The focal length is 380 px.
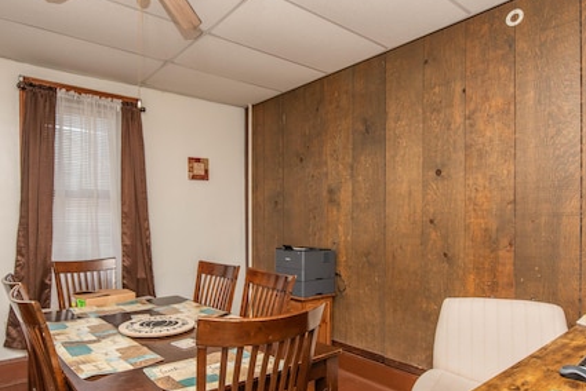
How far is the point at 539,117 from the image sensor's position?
2.35 meters

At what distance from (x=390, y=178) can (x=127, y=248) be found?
2.39 meters

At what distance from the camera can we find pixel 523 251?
2339 mm

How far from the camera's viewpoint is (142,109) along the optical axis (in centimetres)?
366

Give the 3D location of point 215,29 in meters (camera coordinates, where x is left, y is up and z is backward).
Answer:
(0.53, 1.12, -2.72)

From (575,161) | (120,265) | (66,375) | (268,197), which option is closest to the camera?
(66,375)

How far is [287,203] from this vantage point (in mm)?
3956

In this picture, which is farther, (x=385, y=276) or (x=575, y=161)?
(x=385, y=276)

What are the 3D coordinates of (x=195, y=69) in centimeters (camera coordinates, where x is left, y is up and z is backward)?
(85, 108, -341)

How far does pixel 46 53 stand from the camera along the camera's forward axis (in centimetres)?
298

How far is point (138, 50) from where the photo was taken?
3.01 meters

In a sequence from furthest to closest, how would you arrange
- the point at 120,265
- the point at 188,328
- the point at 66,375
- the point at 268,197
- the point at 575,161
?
the point at 268,197
the point at 120,265
the point at 575,161
the point at 188,328
the point at 66,375

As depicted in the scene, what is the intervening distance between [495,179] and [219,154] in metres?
2.79

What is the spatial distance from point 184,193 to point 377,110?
6.83 feet

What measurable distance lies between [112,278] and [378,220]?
2.16 meters

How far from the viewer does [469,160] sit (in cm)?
263

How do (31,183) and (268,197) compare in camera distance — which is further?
(268,197)

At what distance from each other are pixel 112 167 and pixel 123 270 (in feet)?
3.11

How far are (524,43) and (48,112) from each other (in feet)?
11.3

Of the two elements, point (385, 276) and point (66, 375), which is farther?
point (385, 276)

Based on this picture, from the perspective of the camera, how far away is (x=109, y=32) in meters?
2.72

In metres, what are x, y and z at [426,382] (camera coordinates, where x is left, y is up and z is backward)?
(-0.69, -0.96, -1.93)

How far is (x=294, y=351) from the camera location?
1.18 meters
